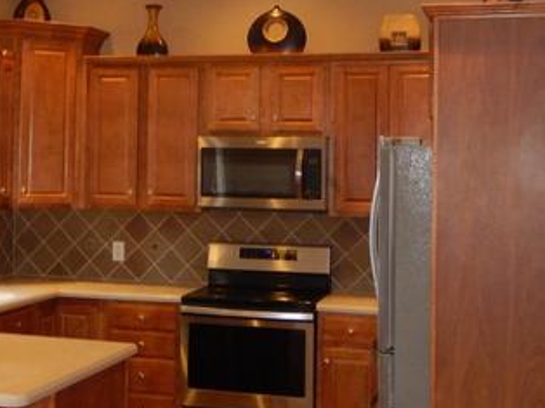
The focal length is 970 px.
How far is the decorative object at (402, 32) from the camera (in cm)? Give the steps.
Endpoints: (378, 33), (421, 33)
Real span ≈ 25.5 cm
Span in the image = 421 − 378 = 43 px
Distance = focal length × real span ÷ span in the image = 970 × 25.5 ÷ 43 = 575.2 cm
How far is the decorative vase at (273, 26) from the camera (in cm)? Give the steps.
Endpoints: (246, 36), (307, 36)
Real span ≈ 36.6 cm
Span in the image = 307 − 246 = 61 px
Distance = focal length × real span ÷ span in the image = 970 × 36.6 ÷ 61 = 582.0 cm
